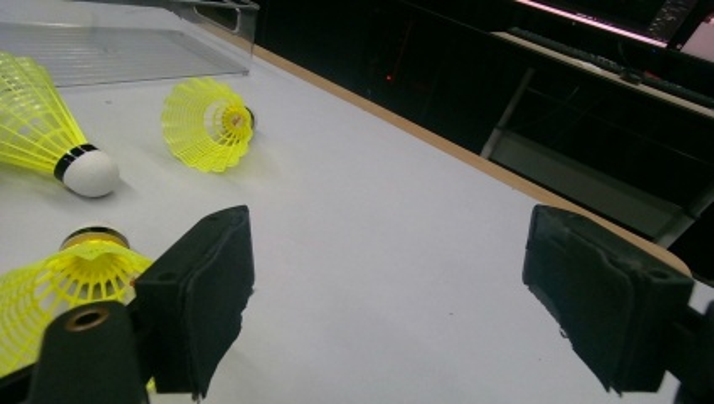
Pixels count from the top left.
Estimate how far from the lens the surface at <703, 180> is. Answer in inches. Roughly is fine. Maybe 54 inches.
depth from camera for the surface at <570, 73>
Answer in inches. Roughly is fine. Somewhere near 39 inches.
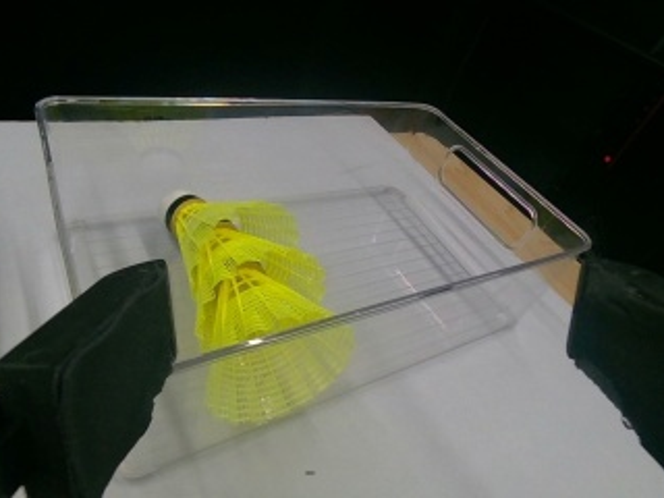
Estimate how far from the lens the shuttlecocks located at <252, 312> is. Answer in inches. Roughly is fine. Maybe 7 inches.
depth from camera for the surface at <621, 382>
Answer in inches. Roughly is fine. Somewhere near 3 inches.
